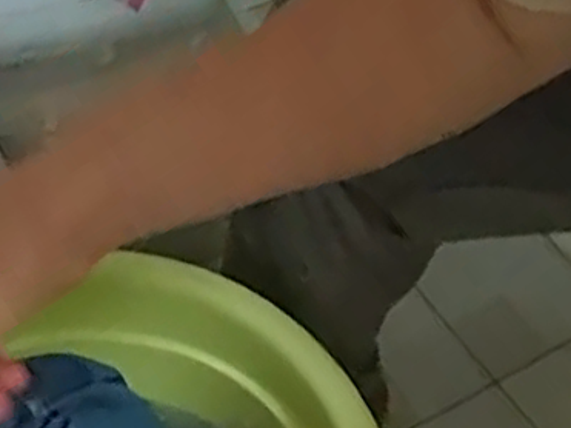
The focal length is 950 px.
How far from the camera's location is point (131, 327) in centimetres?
56.5

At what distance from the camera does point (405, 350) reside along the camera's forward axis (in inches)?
34.06

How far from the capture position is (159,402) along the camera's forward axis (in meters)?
0.633

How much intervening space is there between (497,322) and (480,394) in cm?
7.2

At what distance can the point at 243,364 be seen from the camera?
1.786 feet

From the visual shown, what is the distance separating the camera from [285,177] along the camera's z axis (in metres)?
0.398

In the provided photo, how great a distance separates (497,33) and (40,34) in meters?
0.400

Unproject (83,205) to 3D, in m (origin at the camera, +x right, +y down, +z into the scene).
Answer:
(-0.074, -0.003, 0.345)

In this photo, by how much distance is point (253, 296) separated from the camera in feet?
1.838

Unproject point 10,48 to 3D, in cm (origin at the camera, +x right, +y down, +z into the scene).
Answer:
(-20.1, -12.0, 68.1)

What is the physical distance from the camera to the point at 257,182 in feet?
1.281

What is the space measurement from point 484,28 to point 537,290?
564mm

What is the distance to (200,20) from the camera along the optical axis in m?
0.728

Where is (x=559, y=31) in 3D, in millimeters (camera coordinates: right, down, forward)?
(115, -77, 404)

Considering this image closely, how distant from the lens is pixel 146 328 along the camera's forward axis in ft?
1.855
